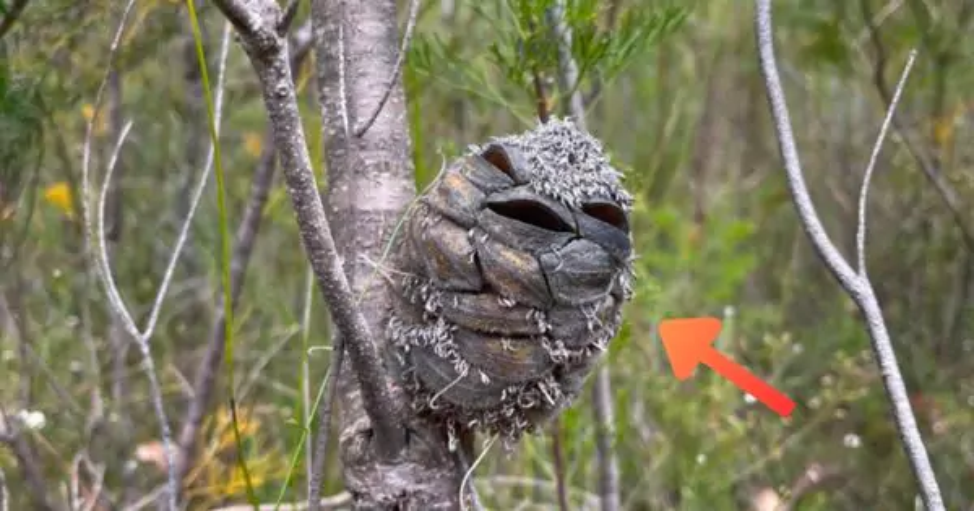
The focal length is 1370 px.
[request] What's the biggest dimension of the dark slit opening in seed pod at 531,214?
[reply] about 30 millimetres
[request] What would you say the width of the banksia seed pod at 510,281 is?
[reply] about 78 millimetres
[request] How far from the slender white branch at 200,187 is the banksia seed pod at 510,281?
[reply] about 157 millimetres
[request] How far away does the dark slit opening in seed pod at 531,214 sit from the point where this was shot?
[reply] about 454 millimetres
